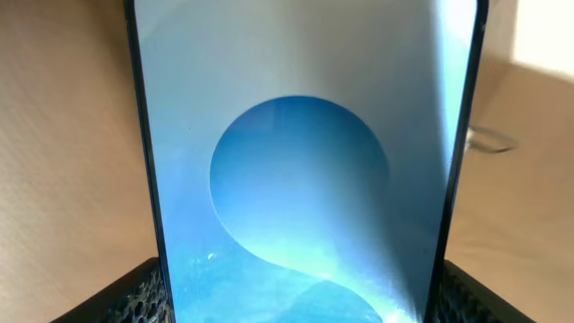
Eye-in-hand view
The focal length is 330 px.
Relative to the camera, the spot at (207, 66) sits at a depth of 7 cm.
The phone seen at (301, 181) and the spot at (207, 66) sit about 3 cm from each other.
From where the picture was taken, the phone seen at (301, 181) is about 8 cm away.
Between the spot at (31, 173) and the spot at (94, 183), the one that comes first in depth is the spot at (31, 173).
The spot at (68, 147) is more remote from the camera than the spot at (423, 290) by 6 cm.
